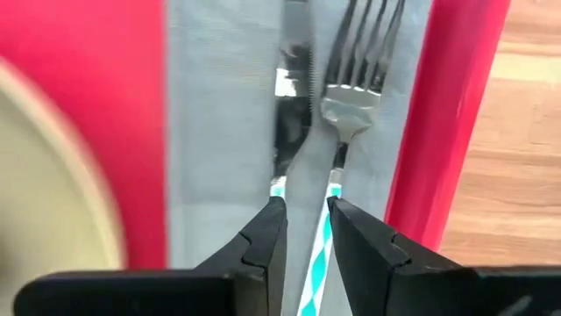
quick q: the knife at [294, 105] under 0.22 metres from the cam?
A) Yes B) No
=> A
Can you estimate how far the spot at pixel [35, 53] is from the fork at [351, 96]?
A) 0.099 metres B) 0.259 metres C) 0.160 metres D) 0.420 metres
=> C
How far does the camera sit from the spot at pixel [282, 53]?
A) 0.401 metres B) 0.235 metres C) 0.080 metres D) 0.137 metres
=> D
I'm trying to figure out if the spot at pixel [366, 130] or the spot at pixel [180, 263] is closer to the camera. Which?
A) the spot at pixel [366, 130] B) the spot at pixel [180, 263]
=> A
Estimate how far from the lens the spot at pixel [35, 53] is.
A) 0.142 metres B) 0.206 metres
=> A
